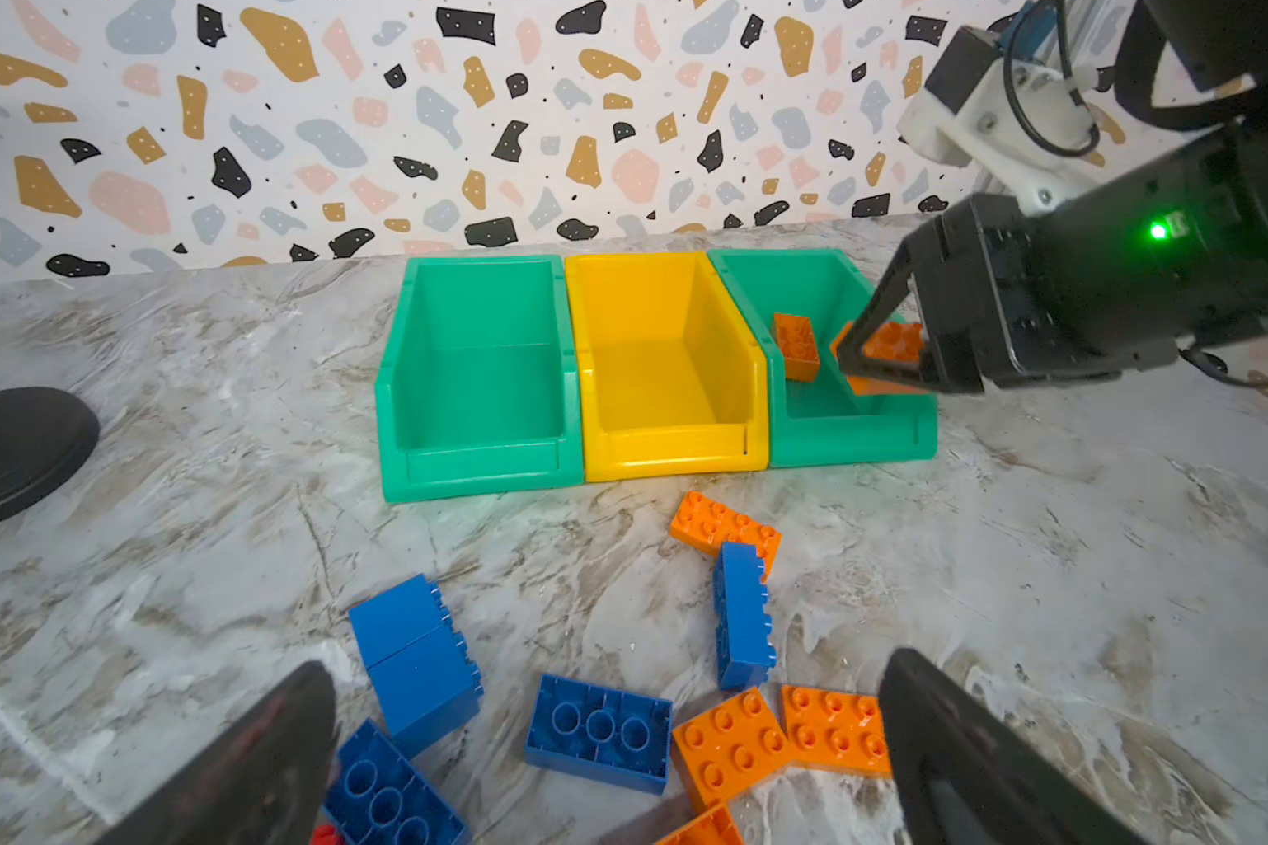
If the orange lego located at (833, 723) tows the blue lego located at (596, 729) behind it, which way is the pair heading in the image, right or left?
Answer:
right
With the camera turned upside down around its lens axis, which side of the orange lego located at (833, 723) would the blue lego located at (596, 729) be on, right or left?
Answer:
right
